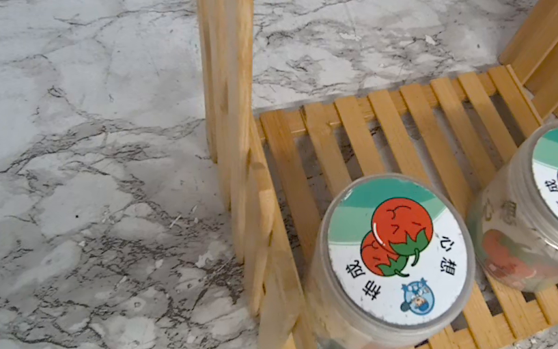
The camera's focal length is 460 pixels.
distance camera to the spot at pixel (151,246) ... 13.1 inches
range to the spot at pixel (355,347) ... 9.8 inches
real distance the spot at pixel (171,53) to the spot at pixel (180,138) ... 3.2 inches
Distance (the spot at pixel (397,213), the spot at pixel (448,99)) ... 7.5 inches
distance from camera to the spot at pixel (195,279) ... 12.8 inches
